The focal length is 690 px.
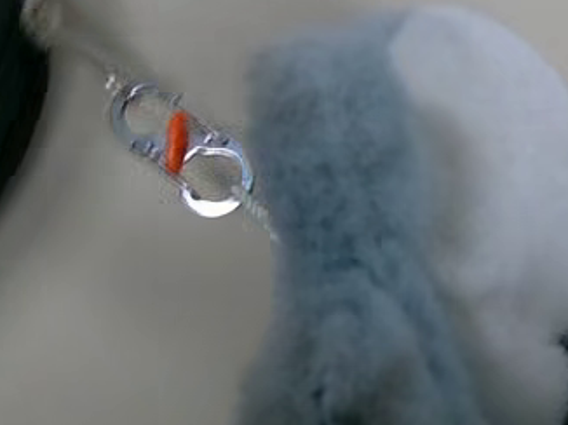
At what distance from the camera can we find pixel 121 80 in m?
0.15

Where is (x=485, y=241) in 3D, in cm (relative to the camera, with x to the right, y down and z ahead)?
(1.9, 0.3, 6.4)

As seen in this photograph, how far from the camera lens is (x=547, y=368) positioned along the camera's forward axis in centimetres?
6.3

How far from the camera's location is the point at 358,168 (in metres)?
0.06

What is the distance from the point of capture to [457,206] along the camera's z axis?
6.5cm

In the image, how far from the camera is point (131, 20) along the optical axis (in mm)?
163

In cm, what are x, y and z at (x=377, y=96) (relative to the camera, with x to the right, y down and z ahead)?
(0.9, -1.1, 6.5)

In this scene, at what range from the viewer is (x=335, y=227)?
60 millimetres

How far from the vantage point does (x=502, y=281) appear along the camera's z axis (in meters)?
0.06

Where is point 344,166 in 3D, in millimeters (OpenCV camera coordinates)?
(6, -4, 62)

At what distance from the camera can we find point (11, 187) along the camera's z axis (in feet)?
0.49

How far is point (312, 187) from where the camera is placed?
6.1 centimetres
